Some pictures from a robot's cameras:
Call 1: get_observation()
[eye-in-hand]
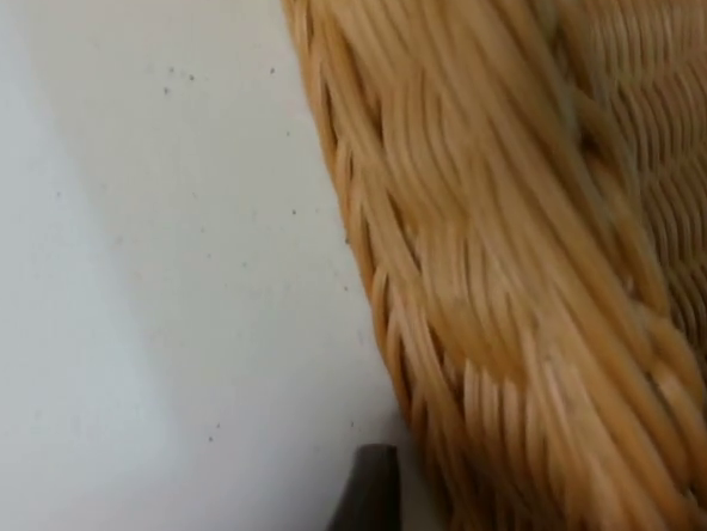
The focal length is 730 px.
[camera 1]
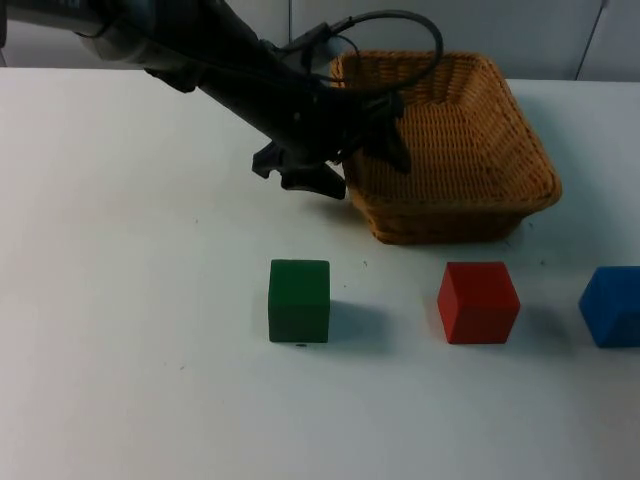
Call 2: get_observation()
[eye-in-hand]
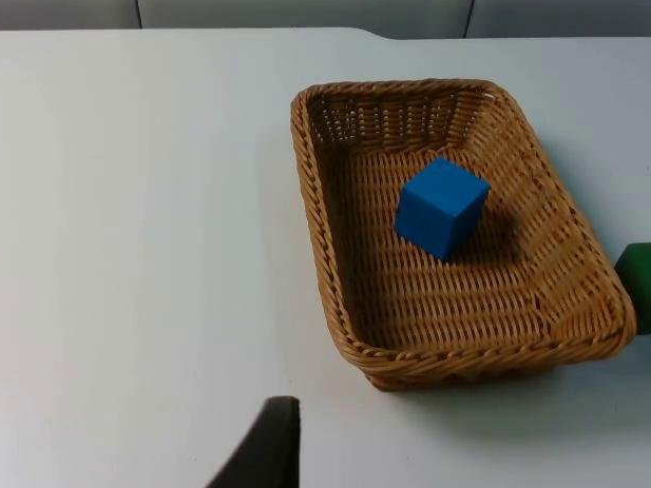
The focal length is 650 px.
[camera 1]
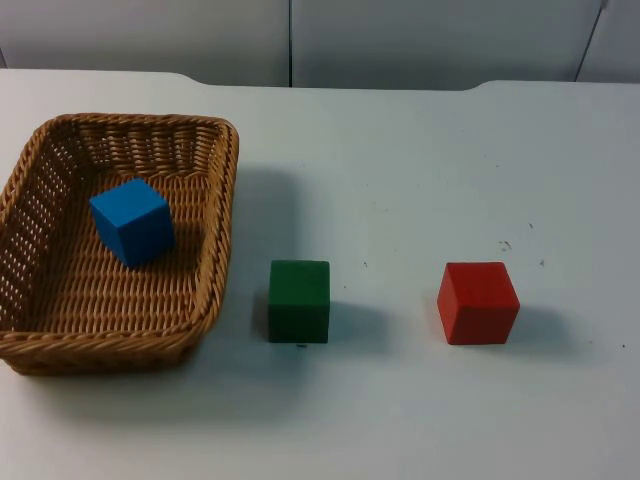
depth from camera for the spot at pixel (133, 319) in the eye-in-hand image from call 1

4.9 in

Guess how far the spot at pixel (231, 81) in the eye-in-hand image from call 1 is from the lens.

5.6 in

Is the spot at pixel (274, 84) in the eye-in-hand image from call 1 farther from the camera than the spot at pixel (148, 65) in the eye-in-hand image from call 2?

nope

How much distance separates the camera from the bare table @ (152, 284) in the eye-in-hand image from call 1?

5.0 in

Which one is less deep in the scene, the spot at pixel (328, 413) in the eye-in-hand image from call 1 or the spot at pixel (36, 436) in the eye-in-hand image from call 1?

the spot at pixel (36, 436) in the eye-in-hand image from call 1

